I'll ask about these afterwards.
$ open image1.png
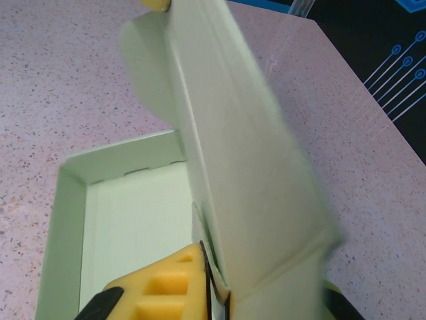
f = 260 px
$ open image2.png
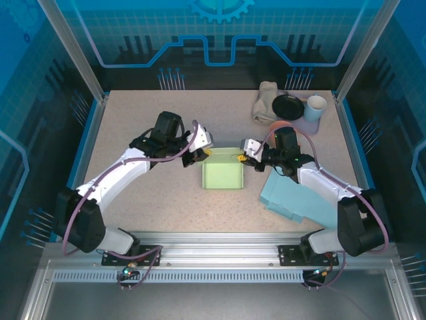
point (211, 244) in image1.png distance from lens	9.3 centimeters
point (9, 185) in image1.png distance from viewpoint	23.5 centimeters
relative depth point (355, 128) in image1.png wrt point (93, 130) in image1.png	16.0 centimeters
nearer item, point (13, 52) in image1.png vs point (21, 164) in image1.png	point (21, 164) in image1.png
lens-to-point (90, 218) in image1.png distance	22.6 centimeters
